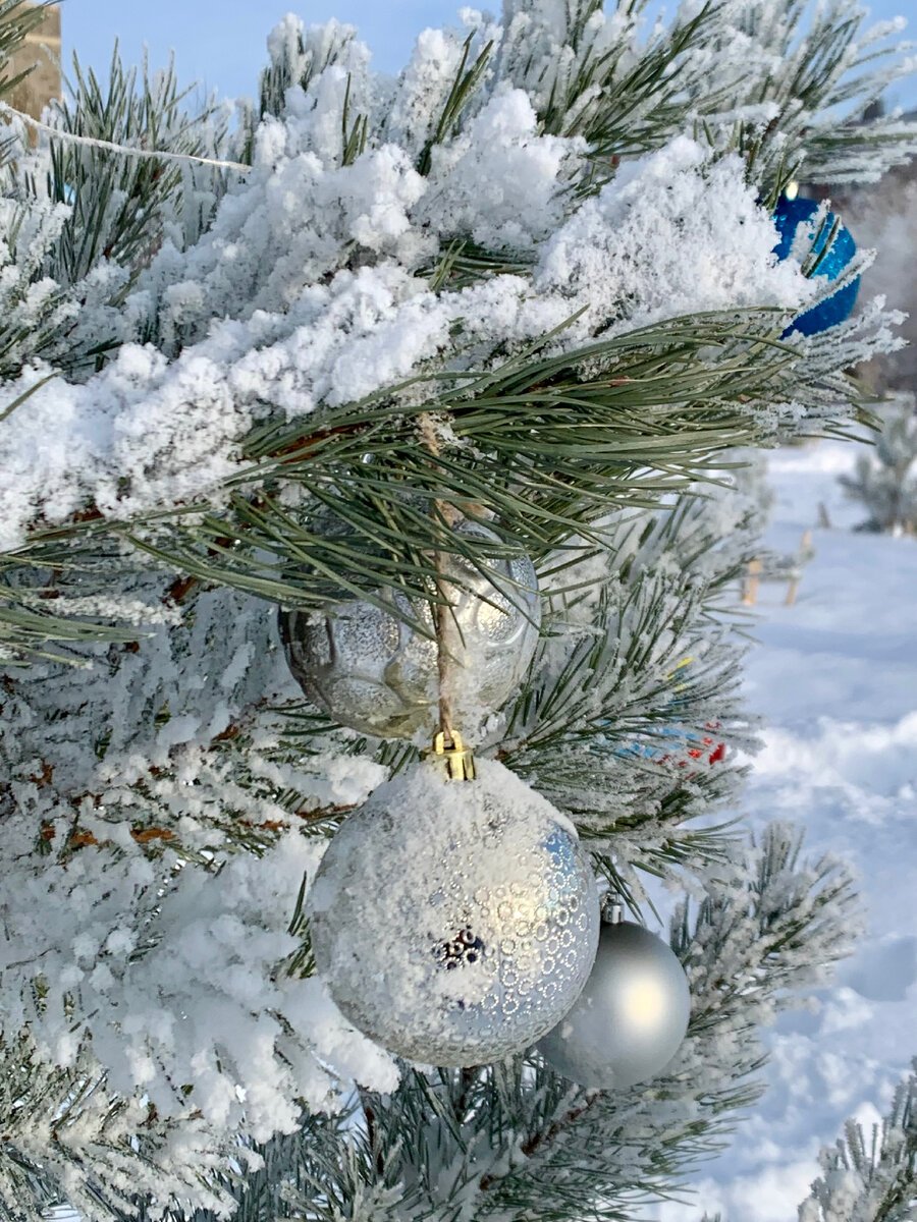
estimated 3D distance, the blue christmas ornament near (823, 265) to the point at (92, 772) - 43.9 cm
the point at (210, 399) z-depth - 61.3 cm
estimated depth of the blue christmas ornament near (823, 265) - 84.9 cm
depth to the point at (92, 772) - 84.0 cm
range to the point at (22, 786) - 83.6 cm
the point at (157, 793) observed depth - 84.3 cm
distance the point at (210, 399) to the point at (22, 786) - 30.2 cm
